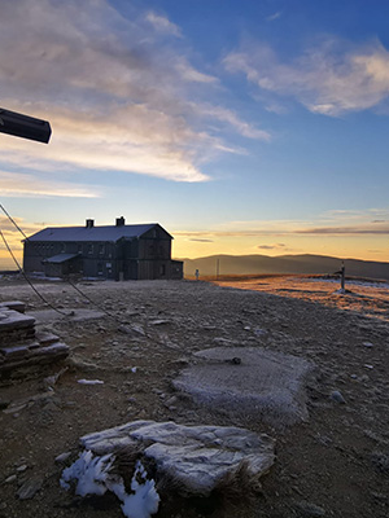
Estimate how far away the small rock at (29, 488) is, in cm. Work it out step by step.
Edges: (39, 478), (19, 499)
Real span ≈ 28.7 cm
Span in pixels = √((39 - 19)² + (499 - 478)²) = 29 px
Focal length ≈ 340 px
Distance = focal length · real span / span in pixels = 340 · 28.7 / 29 = 336.5 cm
